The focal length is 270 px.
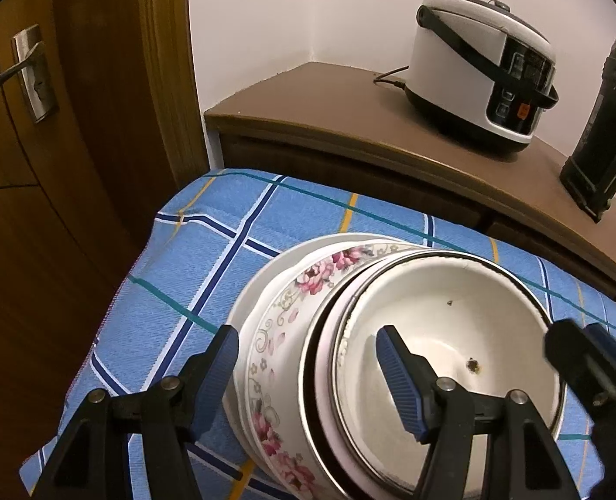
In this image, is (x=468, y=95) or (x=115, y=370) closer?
(x=115, y=370)

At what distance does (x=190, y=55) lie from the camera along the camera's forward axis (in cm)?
21.6

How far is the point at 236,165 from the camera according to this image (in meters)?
0.354

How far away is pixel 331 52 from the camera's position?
510mm

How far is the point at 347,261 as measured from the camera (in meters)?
0.175

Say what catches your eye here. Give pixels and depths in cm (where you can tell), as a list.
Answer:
- metal handle (10, 73)
- white enamel bowl (454, 329): 12.5 cm
- white plate (267, 279)
- floral bowl (285, 335): 14.9 cm
- blue checked cloth (215, 265): 20.4 cm

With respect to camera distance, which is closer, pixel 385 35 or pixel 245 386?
pixel 245 386

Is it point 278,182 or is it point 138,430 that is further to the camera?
point 278,182

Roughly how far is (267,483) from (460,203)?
320 millimetres

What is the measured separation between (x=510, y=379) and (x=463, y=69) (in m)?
0.306

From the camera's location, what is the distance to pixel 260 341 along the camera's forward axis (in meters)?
0.135

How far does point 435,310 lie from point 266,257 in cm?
13.5

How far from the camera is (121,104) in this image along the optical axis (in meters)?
0.221

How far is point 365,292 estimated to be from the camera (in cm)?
10.2

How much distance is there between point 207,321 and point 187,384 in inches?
4.19

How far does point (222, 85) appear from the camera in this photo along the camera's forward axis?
0.303 meters

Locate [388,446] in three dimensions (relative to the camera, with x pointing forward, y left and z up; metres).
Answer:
(0.094, -0.037, -0.089)

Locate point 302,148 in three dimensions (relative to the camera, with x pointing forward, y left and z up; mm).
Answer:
(301, 6, 120)
